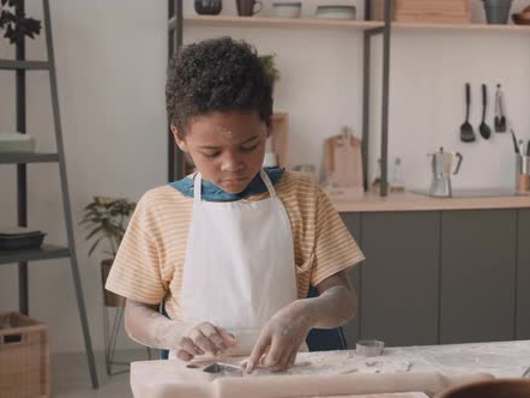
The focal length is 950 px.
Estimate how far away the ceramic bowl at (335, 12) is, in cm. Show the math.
Opposite edges: (315, 12), (356, 12)
Real size parallel to the image plane ~ 18.4 cm
Size in the image = 356 - 315 = 41 px
Distance = focal length * real size / size in the image = 950 * 18.4 / 41 = 426.3 cm
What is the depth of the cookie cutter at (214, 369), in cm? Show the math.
Opposite edges: (187, 367), (242, 367)
Real size parallel to the image plane ~ 8.1 cm
Size in the image = 242 - 187 = 55 px
Distance = focal length * real size / size in the image = 950 * 8.1 / 55 = 139.9 cm
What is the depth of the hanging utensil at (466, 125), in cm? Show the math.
Opposite edges: (467, 82), (467, 143)
Real size parallel to the image plane ~ 30.3 cm
Size in the image = 143 - 82 = 61 px
Distance = focal length * real size / size in the image = 950 * 30.3 / 61 = 471.9 cm
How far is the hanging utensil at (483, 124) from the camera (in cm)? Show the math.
Opposite edges: (481, 84), (486, 140)
Real size parallel to the image plane ~ 27.9 cm
Size in the image = sqrt((486 - 481)**2 + (140 - 84)**2) = 56 px
Distance = focal length * real size / size in the image = 950 * 27.9 / 56 = 473.3 cm
